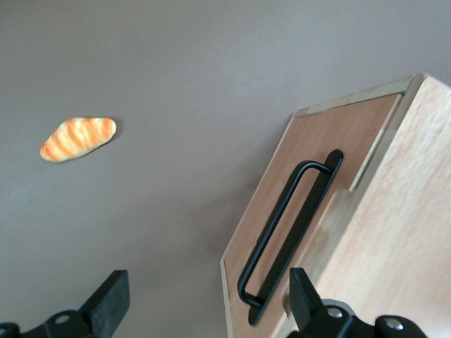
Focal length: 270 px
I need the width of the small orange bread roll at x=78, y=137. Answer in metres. About 0.065 m.
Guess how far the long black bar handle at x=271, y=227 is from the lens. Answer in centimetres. The long black bar handle at x=271, y=227 sits about 27.1 cm away.
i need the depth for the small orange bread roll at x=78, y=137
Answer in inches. Approximately 18.4 in.
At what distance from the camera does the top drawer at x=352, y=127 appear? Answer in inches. I'd say 10.8 in.
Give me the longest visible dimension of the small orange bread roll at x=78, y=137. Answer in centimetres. close to 13.7 cm
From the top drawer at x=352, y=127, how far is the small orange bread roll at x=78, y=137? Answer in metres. I'd say 0.427 m.
